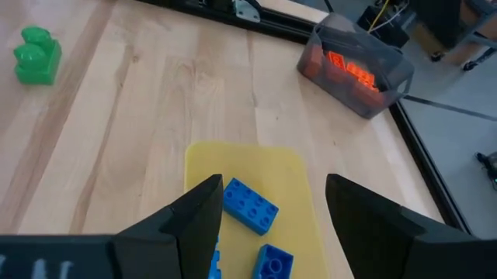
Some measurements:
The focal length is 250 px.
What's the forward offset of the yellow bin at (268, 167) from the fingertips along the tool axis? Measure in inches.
approx. 7 in
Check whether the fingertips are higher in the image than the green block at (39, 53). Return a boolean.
false
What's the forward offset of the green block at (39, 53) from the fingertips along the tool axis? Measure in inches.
approx. 8 in
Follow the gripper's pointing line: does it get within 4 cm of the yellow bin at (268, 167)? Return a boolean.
false
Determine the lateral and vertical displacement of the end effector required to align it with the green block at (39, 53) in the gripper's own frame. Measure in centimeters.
left 24 cm, up 5 cm
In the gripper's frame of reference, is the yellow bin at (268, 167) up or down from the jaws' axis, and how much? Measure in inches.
down 3 in
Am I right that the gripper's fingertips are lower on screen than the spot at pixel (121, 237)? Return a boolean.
false
